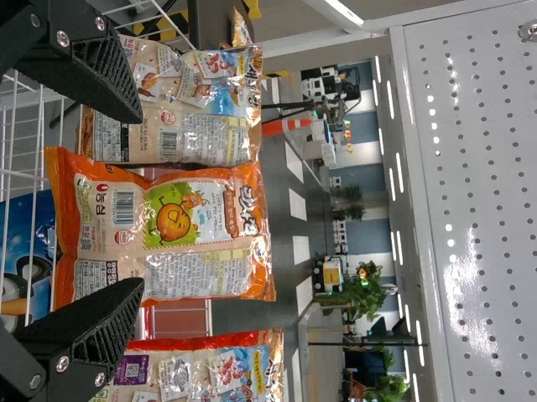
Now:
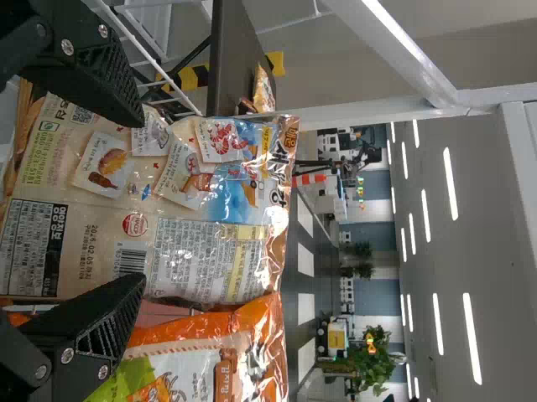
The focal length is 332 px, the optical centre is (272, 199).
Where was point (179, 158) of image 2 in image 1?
[189, 76]
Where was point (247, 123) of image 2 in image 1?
[228, 52]
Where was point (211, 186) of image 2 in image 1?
[210, 92]
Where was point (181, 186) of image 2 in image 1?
[192, 93]
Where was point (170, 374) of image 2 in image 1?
[200, 191]
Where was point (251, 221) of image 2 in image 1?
[236, 114]
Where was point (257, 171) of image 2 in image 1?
[237, 83]
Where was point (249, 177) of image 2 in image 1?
[233, 87]
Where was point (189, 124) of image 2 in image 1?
[192, 55]
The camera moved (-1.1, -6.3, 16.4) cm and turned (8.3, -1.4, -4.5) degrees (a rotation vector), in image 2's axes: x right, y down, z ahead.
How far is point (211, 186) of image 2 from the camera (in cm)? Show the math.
In image 1: (210, 92)
Lens distortion: small
Corrected for the turn = (210, 92) rotated by (-8.3, 1.4, 4.5) degrees = (227, 139)
Parallax in y = 139 - 186 = -47 px
Pixels from centre = 139 - 199 = -60 px
Depth = (focal length * move down - pixels from centre * move ahead) / parallax = (332 * (-6.3) - (-60) * 16.4) / (-47) = (-2091.6 - (-984)) / (-47) = -1107.6 / (-47) = 23.6 cm
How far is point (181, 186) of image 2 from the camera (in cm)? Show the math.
In image 1: (192, 93)
Lens distortion: small
Corrected for the turn = (192, 93) rotated by (-8.3, 1.4, 4.5) degrees = (210, 139)
Parallax in y = 139 - 186 = -47 px
Pixels from centre = 139 - 199 = -60 px
Depth = (focal length * move down - pixels from centre * move ahead) / parallax = (332 * (-6.3) - (-60) * 16.4) / (-47) = (-2091.6 - (-984)) / (-47) = -1107.6 / (-47) = 23.6 cm
